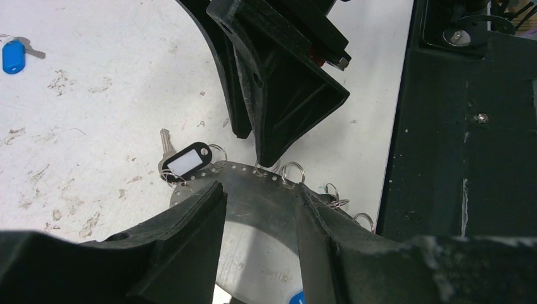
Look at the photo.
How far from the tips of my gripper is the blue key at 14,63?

33.9 cm

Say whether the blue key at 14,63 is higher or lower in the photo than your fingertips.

higher

